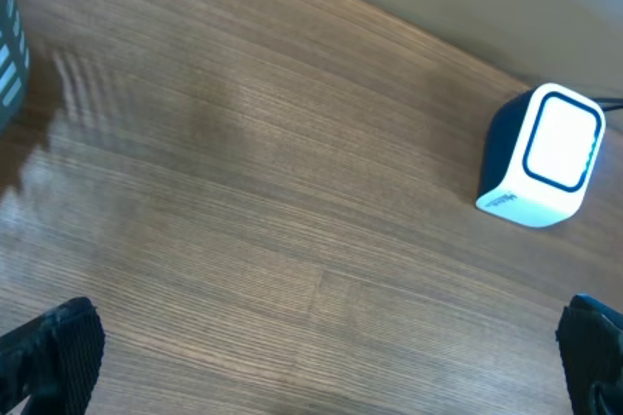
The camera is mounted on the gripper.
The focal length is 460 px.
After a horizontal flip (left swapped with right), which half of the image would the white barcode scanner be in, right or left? Left.
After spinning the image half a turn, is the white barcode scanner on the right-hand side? No.
